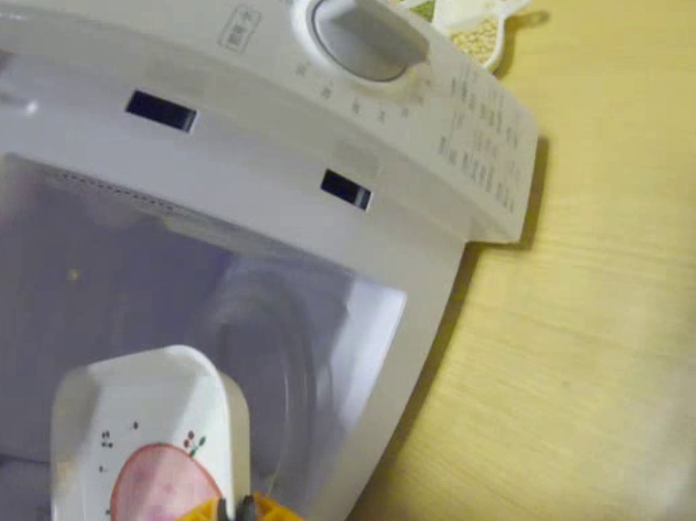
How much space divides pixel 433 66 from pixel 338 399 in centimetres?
17.7

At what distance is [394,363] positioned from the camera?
0.200 m

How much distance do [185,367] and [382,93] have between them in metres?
0.137

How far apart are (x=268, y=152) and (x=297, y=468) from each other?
177 mm

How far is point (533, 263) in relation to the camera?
0.204 metres

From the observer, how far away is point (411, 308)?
0.201 meters

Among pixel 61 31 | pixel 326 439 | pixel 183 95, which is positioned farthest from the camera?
pixel 326 439

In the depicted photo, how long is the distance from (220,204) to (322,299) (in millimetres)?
119

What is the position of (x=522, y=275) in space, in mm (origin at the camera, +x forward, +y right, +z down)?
(207, 90, 5)

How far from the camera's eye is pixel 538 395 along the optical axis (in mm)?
172

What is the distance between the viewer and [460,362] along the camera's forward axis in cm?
21.3

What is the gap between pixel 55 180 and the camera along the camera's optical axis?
0.380 feet

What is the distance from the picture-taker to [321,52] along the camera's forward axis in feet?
0.403

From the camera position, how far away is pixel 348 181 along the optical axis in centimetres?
17.1

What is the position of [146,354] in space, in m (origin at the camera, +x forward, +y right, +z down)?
(0.157, -0.081, 0.043)

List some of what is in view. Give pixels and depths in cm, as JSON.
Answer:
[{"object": "white dish", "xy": [142, 431], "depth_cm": 14.8}]

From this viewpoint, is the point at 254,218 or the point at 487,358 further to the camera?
the point at 487,358

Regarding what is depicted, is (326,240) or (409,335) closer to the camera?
(326,240)
